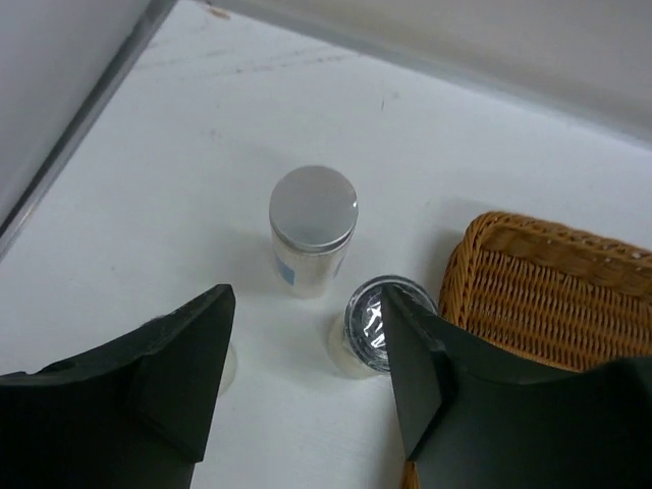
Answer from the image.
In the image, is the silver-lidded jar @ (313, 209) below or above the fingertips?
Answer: In the image, the silver-lidded jar @ (313, 209) is above the fingertips.
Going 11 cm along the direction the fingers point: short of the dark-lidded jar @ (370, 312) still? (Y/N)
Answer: N
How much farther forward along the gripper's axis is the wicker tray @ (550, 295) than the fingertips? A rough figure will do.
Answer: 13 cm forward.
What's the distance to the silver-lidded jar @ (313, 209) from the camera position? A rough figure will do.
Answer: That's 25 cm.
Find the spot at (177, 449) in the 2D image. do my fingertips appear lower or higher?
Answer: The fingertips are higher in the 2D image.
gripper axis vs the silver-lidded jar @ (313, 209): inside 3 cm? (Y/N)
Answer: N
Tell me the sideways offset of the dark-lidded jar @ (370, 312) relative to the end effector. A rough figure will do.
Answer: Just about 4 cm to the right.
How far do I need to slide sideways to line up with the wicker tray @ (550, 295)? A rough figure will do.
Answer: Should be 24 cm to the right.
